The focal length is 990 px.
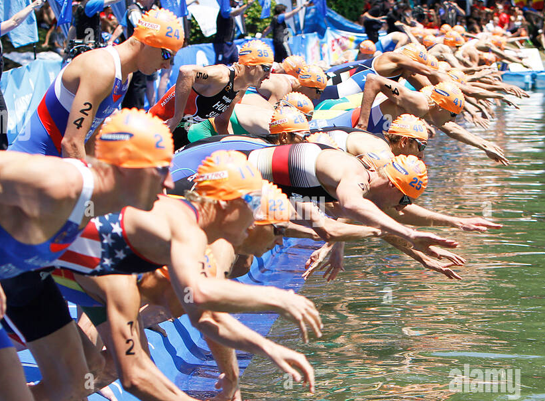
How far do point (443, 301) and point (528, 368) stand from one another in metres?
1.87

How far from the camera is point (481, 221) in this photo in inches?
284

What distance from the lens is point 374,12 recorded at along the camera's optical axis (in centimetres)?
2646

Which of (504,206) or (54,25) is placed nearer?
(504,206)

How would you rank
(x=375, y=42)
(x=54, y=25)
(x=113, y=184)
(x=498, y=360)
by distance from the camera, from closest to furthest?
(x=113, y=184) < (x=498, y=360) < (x=54, y=25) < (x=375, y=42)

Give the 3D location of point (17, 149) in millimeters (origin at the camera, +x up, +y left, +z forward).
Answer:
(325, 1641, 6394)

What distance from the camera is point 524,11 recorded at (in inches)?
1504

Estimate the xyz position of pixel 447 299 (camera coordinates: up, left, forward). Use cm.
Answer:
(-91, -161, 902)

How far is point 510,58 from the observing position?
21072 mm

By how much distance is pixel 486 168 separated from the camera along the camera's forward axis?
1631 centimetres

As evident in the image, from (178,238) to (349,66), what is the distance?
8.82 m

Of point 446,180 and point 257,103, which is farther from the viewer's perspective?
point 446,180

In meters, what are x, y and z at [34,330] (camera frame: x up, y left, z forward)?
(-0.58, 1.06, 4.40)

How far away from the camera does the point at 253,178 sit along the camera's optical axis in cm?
495

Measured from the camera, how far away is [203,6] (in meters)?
19.7

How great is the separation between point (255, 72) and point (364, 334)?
2.45 meters

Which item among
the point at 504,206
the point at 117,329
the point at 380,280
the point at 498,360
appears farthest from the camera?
the point at 504,206

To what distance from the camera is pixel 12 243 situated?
3881mm

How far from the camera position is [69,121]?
5963 millimetres

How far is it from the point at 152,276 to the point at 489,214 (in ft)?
25.5

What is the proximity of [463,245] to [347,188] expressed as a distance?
4617 millimetres

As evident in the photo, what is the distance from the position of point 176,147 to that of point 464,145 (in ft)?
38.2
